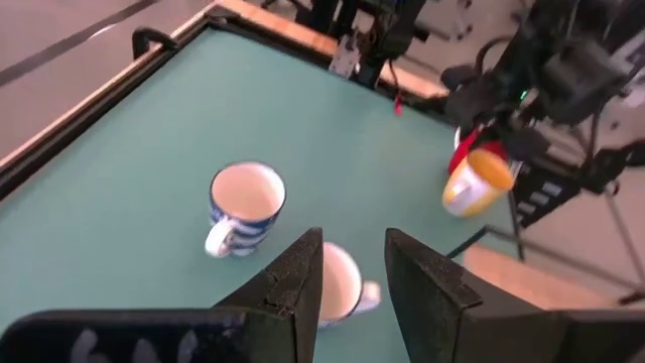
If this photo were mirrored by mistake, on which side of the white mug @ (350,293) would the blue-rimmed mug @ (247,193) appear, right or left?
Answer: right
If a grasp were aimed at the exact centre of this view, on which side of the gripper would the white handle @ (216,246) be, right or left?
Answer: left
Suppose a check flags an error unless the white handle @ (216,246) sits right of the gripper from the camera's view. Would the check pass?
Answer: no
